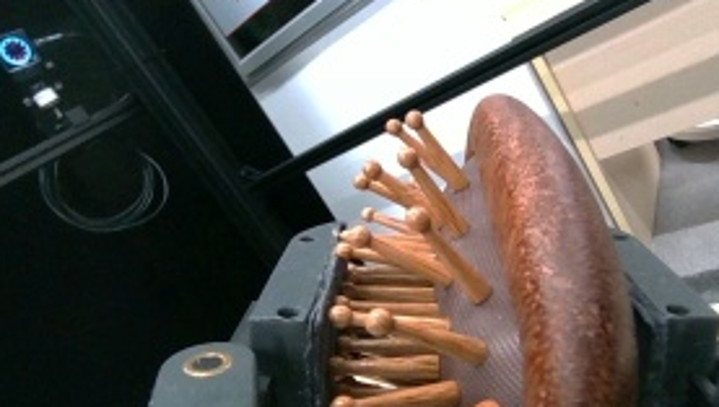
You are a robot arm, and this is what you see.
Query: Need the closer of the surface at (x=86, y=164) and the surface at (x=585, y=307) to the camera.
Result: surface at (x=585, y=307)
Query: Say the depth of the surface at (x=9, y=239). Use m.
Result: 1.2
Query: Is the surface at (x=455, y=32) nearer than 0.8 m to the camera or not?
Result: No
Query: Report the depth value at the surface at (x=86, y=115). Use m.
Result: 1.3
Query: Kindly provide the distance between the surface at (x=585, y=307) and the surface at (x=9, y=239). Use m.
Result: 1.4
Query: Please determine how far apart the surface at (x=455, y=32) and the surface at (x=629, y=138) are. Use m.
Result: 0.5
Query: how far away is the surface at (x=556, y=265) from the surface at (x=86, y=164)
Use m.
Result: 1.4
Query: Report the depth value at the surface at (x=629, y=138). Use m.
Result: 1.2
